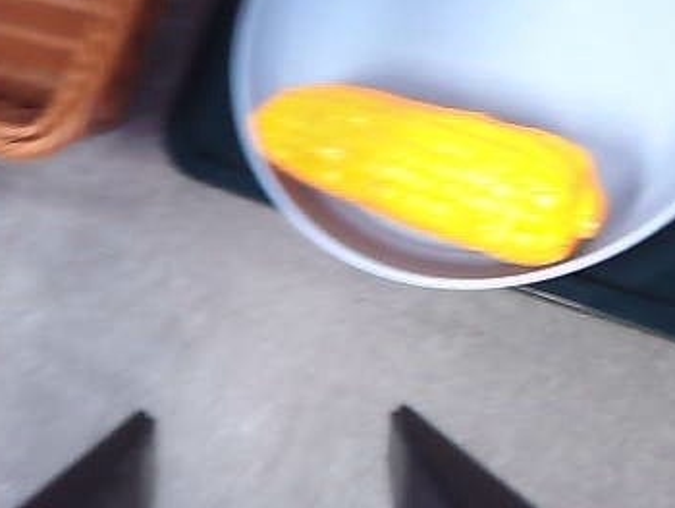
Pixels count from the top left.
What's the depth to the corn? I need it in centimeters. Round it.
Approx. 28 centimetres.
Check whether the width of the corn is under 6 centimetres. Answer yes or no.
Yes.
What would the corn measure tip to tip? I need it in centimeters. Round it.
Approx. 13 centimetres.
